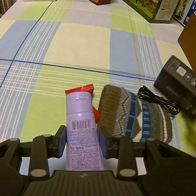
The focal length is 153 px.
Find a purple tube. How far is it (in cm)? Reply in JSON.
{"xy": [81, 124], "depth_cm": 14.2}
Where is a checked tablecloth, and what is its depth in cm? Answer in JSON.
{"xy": [67, 48], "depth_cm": 35.2}
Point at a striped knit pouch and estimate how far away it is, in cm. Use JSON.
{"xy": [132, 114], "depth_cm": 23.9}
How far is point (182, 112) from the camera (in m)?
0.29
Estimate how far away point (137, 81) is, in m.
0.32
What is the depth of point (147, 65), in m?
0.35
